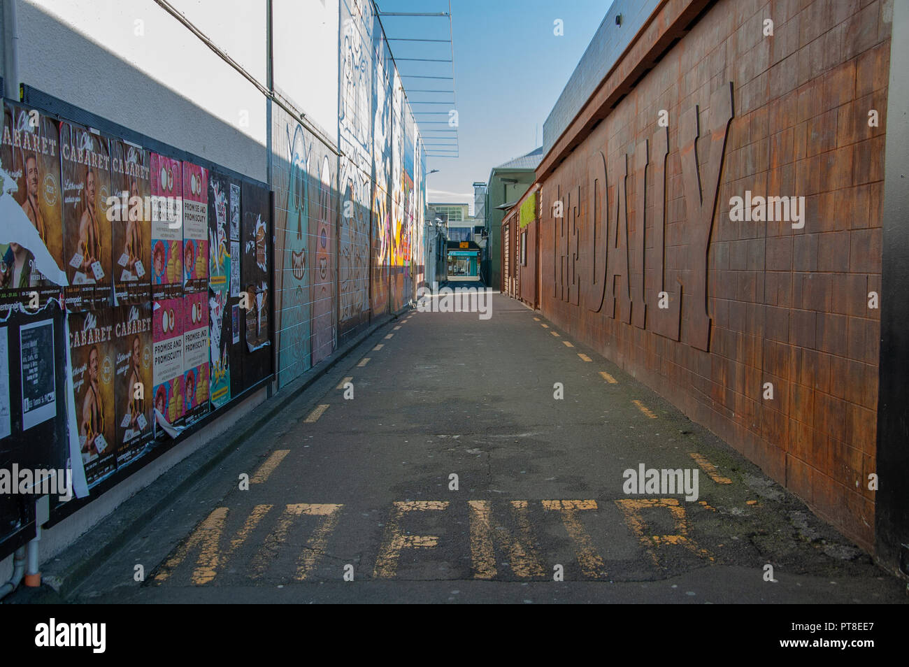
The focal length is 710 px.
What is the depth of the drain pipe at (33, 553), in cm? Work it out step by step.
Edges: (37, 526), (37, 587)
Real span ≈ 31.4 cm
Apparent span = 587 - 526 = 61 px
Distance = focal length · real span / apparent span = 710 · 31.4 / 61 = 365.5 cm
